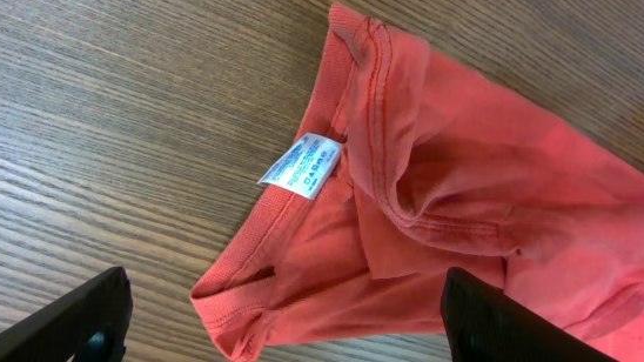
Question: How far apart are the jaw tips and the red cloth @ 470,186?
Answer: 0.144 metres

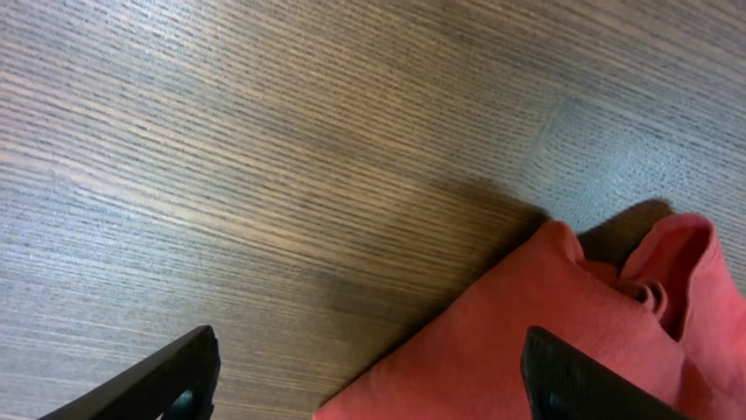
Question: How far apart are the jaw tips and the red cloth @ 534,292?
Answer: 0.084 metres

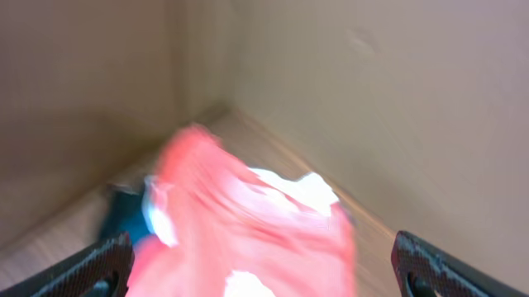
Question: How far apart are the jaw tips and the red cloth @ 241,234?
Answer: 0.317 metres

